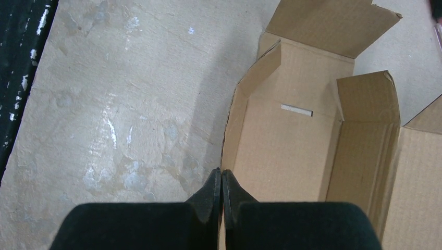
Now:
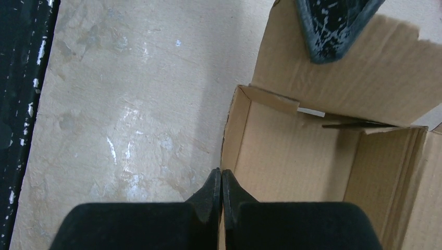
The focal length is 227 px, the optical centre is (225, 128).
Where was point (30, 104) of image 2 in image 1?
[25, 76]
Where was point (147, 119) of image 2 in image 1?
[152, 105]
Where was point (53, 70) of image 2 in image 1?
[54, 43]
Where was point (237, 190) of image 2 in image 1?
on the gripper
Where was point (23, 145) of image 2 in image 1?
[12, 120]
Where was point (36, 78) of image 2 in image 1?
[34, 49]
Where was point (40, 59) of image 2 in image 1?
[40, 28]
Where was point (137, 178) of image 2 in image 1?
[137, 164]
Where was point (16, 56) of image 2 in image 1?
[13, 22]
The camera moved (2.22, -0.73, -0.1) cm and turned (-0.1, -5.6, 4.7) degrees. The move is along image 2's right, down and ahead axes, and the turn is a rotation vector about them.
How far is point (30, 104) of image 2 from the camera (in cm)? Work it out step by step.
Match in image 1: (25, 76)
Lens distortion: small
Corrected for the turn = (25, 76) rotated by (0.1, 5.6, -4.7) degrees = (58, 94)
Disparity in x = 58 - 30 = 28 px
Pixels from centre = 58 - 225 = -167 px
Depth = (focal length * move right - pixels from centre * move ahead) / disparity = (227 * 2.22 - (-167) * (-0.1)) / 28 = (503.94 - 16.7) / 28 = 487.24 / 28 = 17.4 cm
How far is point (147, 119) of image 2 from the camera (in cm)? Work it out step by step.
Match in image 1: (152, 105)
Lens distortion: small
Corrected for the turn = (152, 105) rotated by (0.1, 5.6, -4.7) degrees = (174, 110)
Disparity in x = 174 - 147 = 27 px
Pixels from centre = 174 - 225 = -51 px
Depth = (focal length * move right - pixels from centre * move ahead) / disparity = (227 * 2.22 - (-51) * (-0.1)) / 27 = (503.94 - 5.1) / 27 = 498.84 / 27 = 18.5 cm
